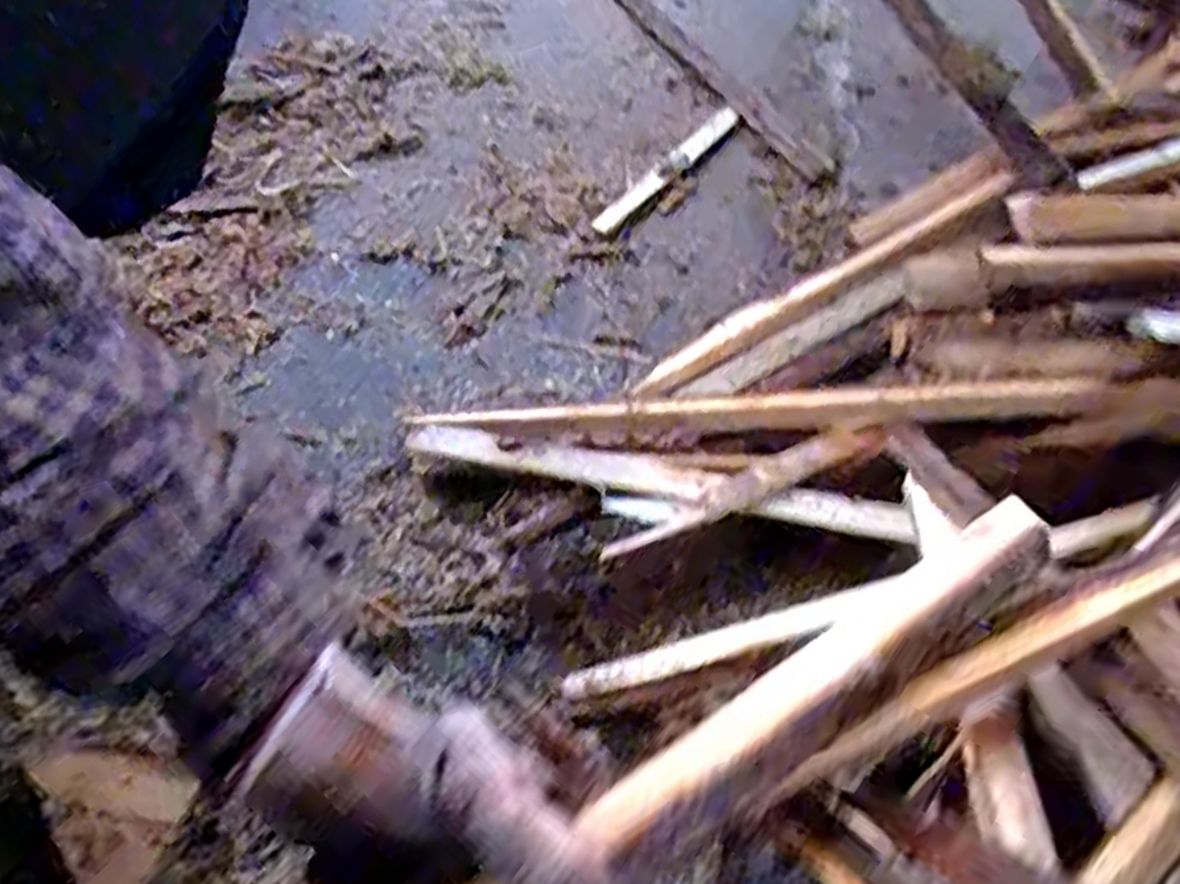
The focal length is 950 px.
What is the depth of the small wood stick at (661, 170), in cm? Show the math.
Edges: (595, 232), (735, 112)
Physical size ≈ 15.0 cm
Apparent size = sqrt((735 - 595)^2 + (232 - 112)^2) = 184 px
Distance from the camera = focal length * physical size / apparent size = 950 * 15.0 / 184 = 77.4 cm
